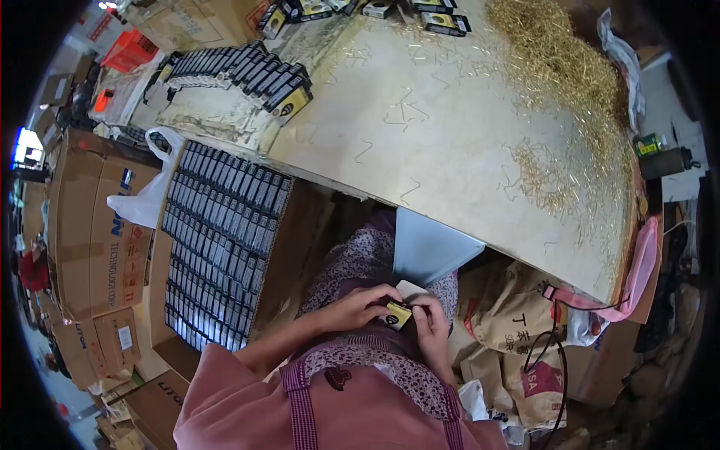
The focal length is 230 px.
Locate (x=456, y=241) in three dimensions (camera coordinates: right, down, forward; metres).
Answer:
(0.141, 0.019, 0.326)

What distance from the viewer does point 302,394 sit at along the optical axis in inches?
6.83

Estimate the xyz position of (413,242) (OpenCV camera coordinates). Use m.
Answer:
(0.078, 0.021, 0.352)

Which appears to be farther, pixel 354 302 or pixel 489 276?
pixel 489 276

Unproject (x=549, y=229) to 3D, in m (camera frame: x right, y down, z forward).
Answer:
(0.321, 0.000, 0.299)

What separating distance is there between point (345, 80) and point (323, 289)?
1.318 ft

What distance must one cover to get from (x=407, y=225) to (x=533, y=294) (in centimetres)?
47.6

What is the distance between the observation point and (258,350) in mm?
308

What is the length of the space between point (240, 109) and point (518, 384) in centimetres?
121.0

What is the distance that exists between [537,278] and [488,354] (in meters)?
0.569

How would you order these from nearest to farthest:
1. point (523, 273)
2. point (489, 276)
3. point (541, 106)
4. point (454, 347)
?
1. point (541, 106)
2. point (523, 273)
3. point (489, 276)
4. point (454, 347)

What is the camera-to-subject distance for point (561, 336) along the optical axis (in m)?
0.391

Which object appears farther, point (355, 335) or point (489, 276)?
point (489, 276)

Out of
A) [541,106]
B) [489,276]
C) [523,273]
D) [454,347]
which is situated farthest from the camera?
[454,347]

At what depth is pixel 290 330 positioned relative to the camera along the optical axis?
0.327 meters

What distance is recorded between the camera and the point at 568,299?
1.252ft

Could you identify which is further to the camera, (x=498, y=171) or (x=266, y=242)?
(x=266, y=242)

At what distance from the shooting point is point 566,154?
296 millimetres

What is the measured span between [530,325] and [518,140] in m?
0.514

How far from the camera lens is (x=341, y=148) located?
0.324 metres

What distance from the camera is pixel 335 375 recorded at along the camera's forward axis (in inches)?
8.43

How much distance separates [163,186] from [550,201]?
77.7 cm

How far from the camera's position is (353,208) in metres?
1.023
